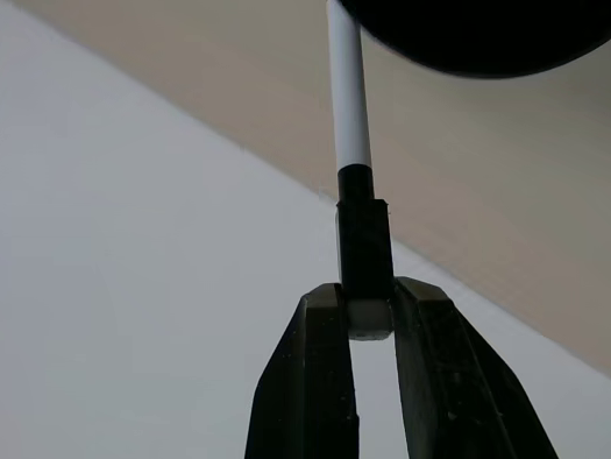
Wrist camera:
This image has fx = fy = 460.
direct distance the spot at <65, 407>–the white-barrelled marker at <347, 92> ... 48.7 cm
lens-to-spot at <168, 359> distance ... 48.9 cm
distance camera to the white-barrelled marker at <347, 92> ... 11.8 cm
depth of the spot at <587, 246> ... 36.4 cm
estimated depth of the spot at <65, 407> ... 46.9 cm
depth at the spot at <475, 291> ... 53.9 cm
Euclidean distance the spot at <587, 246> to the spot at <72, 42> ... 62.1 cm
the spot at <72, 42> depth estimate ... 58.8 cm
